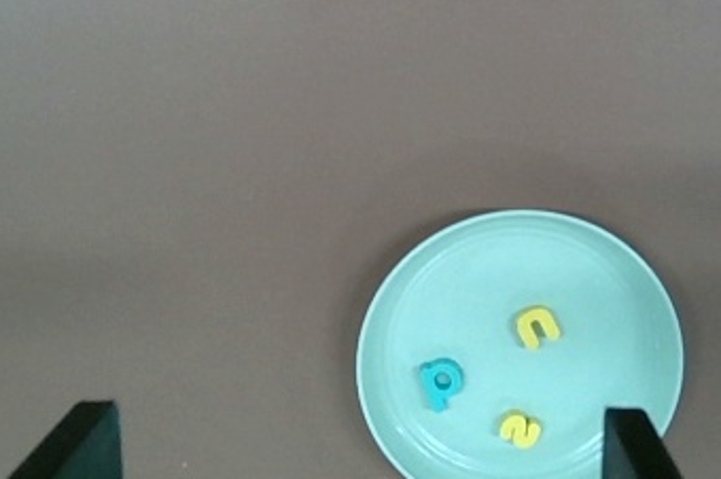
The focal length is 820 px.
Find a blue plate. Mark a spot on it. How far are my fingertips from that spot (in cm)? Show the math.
Where the fingertips would meet: pixel (368, 425), depth ≈ 16.4 cm
Blue plate: pixel (448, 365), depth ≈ 50.9 cm
Forward = object depth − fingertip depth = 50.9 − 16.4 = 34.5 cm
Right of the fingertips ≈ 2.7 cm
Down from the fingertips ≈ 8.9 cm
Straight-line distance = √(forward² + right² + down²) = √(34.5² + 2.7² + 8.9²) = 35.7 cm
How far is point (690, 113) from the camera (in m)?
0.498
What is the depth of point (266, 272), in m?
0.511
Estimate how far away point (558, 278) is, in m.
0.504
